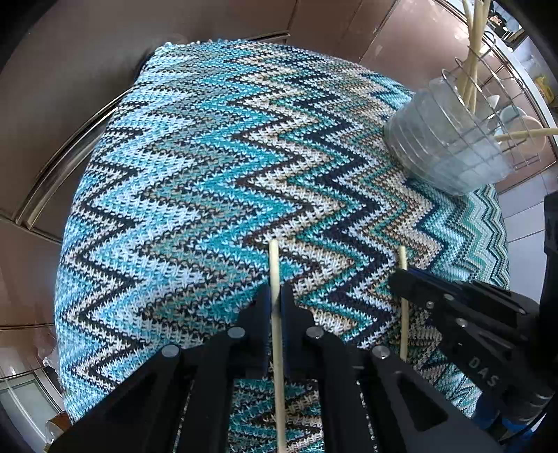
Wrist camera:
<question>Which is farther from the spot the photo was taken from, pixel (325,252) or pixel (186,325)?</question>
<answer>Pixel (325,252).</answer>
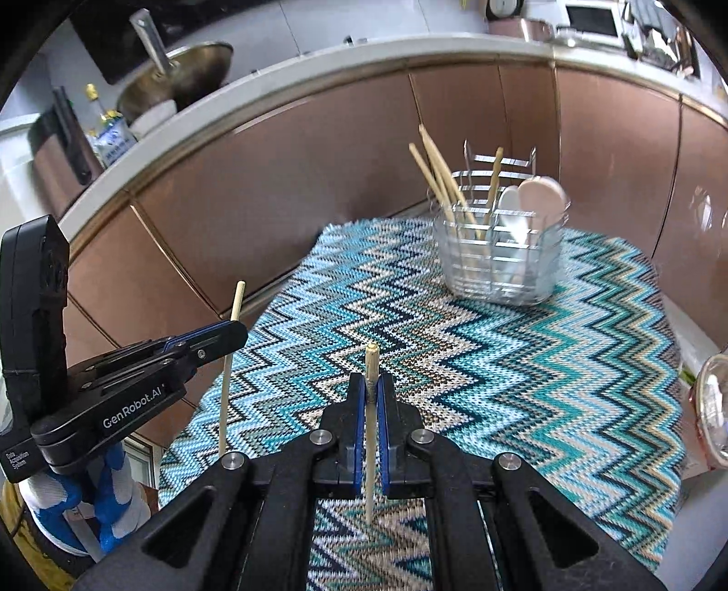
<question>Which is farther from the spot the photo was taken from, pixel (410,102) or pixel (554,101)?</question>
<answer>Pixel (554,101).</answer>
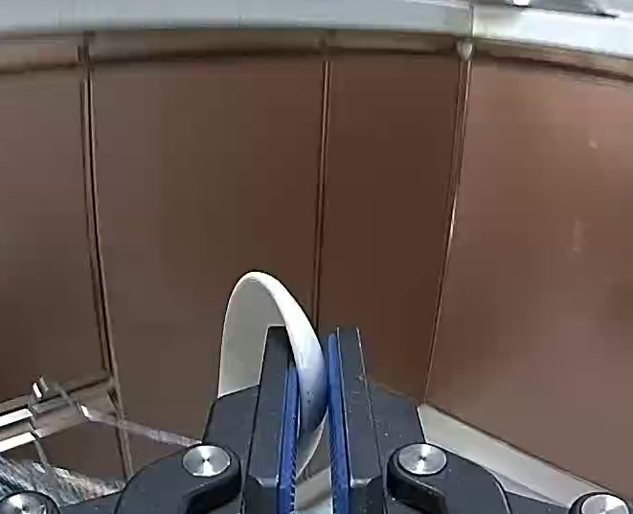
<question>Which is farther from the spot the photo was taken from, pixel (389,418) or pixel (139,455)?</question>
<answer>Pixel (139,455).</answer>
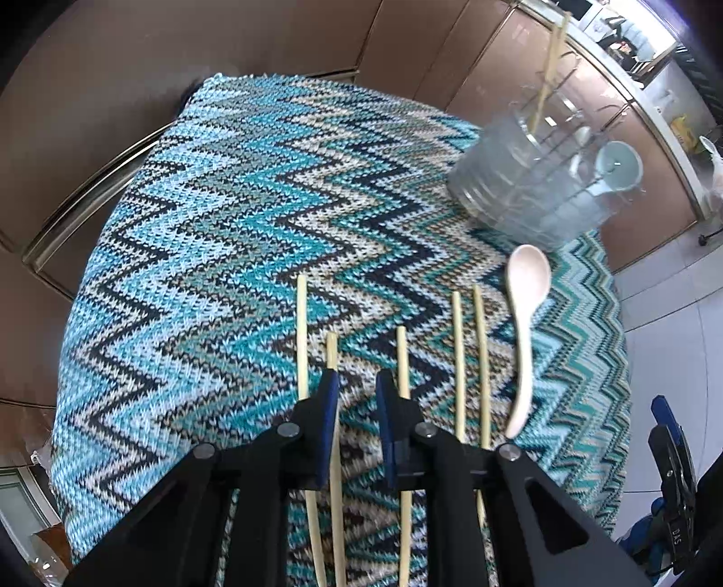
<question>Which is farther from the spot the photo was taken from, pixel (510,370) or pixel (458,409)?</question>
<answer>Pixel (510,370).</answer>
